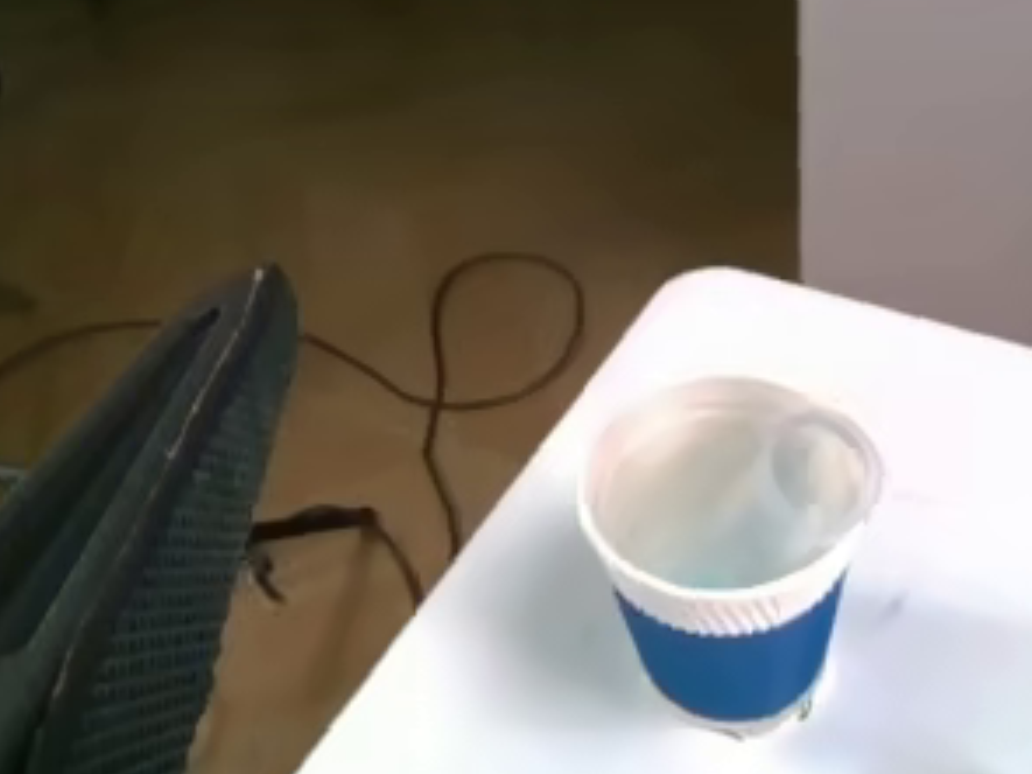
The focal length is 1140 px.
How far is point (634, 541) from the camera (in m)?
0.292
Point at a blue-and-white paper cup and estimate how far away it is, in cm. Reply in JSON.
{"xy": [729, 492], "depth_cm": 29.9}
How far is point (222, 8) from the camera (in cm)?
246.5
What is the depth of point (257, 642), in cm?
127.0
